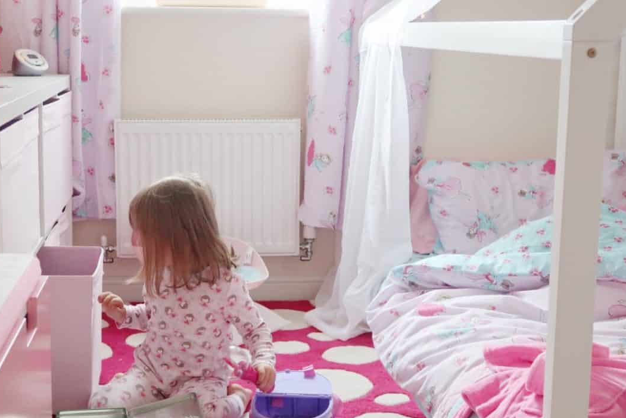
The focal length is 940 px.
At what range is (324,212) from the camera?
3.18 metres

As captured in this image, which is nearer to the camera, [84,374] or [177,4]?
[84,374]

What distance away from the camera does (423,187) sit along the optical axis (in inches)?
122

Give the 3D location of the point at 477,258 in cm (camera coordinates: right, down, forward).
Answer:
(44, 13, 251)

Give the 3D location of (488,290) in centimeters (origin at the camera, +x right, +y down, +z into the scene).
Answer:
(45, 21, 242)

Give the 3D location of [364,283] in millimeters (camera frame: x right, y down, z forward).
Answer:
(154, 221, 2810)

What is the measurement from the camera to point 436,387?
1.94 m

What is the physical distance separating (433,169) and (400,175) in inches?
15.7

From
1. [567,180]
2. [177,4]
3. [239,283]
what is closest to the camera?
[567,180]

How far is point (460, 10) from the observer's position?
3246 mm

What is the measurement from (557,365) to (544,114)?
212cm

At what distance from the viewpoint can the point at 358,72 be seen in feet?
10.3

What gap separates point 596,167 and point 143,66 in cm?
216

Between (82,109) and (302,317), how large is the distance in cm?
101

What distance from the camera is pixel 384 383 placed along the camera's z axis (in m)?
2.55

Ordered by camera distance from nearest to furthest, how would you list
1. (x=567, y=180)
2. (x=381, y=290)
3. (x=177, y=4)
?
(x=567, y=180) < (x=381, y=290) < (x=177, y=4)

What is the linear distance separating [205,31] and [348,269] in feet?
3.10

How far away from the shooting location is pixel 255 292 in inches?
132

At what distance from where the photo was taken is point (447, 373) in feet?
6.34

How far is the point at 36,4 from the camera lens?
118 inches

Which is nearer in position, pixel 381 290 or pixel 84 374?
pixel 84 374

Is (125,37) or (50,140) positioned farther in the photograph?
(125,37)

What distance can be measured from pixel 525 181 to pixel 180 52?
122 centimetres
